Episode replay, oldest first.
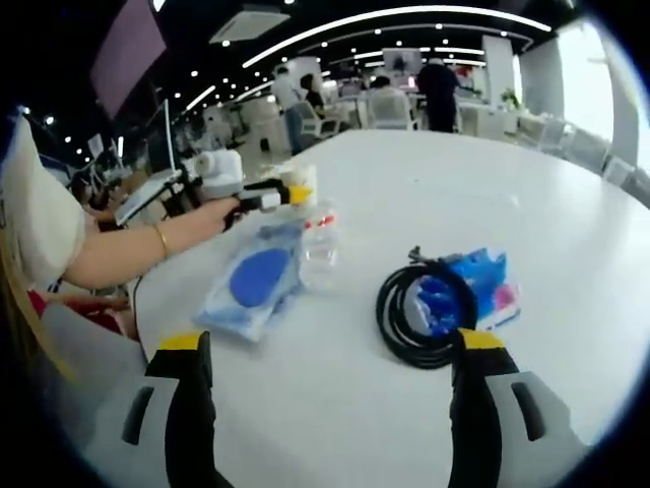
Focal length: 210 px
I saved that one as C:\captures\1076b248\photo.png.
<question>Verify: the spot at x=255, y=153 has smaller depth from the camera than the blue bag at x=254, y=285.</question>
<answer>No.</answer>
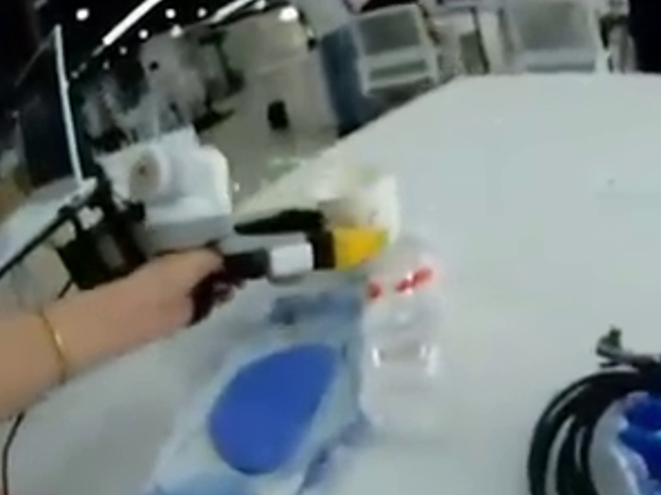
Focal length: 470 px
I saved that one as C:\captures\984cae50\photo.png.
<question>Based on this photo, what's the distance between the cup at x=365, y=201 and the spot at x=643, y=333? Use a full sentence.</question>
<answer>In the real scene, the cup at x=365, y=201 and the spot at x=643, y=333 are separated by 230 millimetres, point to point.</answer>
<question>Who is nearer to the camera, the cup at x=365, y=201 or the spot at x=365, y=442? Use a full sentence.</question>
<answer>From the camera's viewpoint, the closer of the cup at x=365, y=201 and the spot at x=365, y=442 is the spot at x=365, y=442.</answer>
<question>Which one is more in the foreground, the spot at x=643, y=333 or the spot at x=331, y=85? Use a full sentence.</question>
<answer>Of the spot at x=643, y=333 and the spot at x=331, y=85, the camera is closer to the spot at x=643, y=333.</answer>
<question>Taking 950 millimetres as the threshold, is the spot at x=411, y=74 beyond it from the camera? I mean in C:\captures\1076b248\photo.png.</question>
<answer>Yes.</answer>
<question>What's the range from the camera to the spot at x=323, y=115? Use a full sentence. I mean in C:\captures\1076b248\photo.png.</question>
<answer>The spot at x=323, y=115 lies at roughly 2529 millimetres from the camera.</answer>
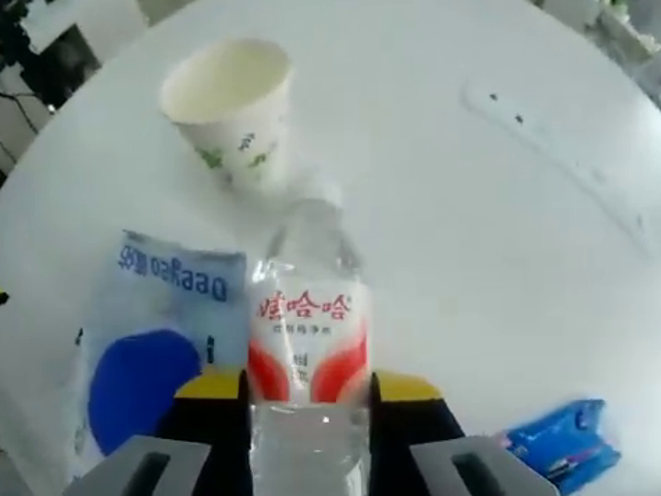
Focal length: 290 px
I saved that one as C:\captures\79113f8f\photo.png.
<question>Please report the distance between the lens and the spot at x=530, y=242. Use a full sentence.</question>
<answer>In camera coordinates, the spot at x=530, y=242 has a depth of 180 millimetres.</answer>
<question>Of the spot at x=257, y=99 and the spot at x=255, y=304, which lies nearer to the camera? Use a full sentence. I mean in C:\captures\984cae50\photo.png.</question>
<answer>In the depth comparison of the spot at x=257, y=99 and the spot at x=255, y=304, the closer one is the spot at x=255, y=304.</answer>
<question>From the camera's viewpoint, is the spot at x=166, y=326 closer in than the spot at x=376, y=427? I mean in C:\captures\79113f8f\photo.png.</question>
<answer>No.</answer>
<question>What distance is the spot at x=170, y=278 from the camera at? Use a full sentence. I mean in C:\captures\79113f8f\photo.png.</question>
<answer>Relative to the camera, the spot at x=170, y=278 sits at a depth of 153 millimetres.</answer>
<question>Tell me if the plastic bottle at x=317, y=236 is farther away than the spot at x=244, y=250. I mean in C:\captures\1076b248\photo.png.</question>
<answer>No.</answer>
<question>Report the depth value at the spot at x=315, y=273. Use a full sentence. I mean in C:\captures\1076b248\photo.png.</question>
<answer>Seen from the camera, the spot at x=315, y=273 lies at a depth of 261 millimetres.</answer>
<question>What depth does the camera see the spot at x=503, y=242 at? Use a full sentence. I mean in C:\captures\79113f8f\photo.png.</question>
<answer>The depth of the spot at x=503, y=242 is 180 millimetres.</answer>
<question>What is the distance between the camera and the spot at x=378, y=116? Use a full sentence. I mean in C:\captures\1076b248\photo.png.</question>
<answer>The depth at the spot at x=378, y=116 is 2188 millimetres.</answer>
